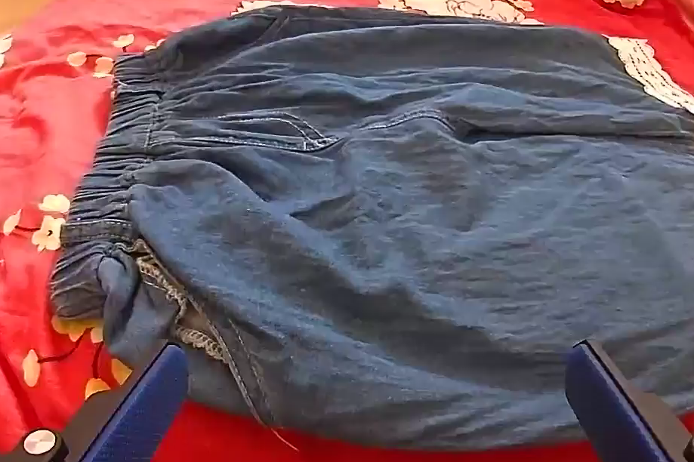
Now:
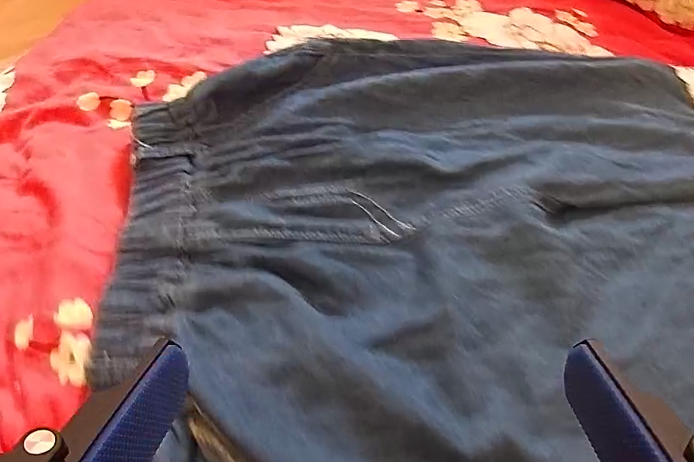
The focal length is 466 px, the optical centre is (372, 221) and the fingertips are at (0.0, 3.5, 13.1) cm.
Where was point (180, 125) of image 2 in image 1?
[153, 69]
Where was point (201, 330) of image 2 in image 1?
[155, 196]
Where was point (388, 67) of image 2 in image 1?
[330, 27]
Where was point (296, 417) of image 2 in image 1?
[222, 254]
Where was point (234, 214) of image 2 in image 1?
[190, 126]
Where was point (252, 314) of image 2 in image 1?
[196, 188]
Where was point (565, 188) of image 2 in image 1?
[474, 113]
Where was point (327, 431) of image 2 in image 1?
[246, 267]
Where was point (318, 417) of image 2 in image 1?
[240, 256]
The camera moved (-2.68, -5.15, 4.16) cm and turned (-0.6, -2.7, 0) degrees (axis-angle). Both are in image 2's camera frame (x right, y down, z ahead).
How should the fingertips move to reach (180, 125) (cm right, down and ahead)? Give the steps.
Match in image 1: (153, 69)
Lens distortion: too large to triangulate
Estimated depth ≈ 24.5 cm
Right of the camera ≈ -10.9 cm
Down from the camera ≈ -5.5 cm
Offset = (right, down, depth) − fingertips = (-10.9, -5.5, 24.5) − (0.0, 3.5, 13.1) = (-10.9, -9.0, 11.4) cm
Between the fingers? no
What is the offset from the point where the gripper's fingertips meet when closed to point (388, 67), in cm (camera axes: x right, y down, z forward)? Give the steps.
Match in image 1: (330, 27)
Lens distortion: too large to triangulate
Estimated depth ≈ 29.7 cm
Right of the camera ≈ 1.1 cm
Down from the camera ≈ -10.2 cm
Offset = (right, down, depth) − fingertips = (1.1, -10.2, 29.7) − (0.0, 3.5, 13.1) = (1.1, -13.7, 16.6) cm
Between the fingers? no
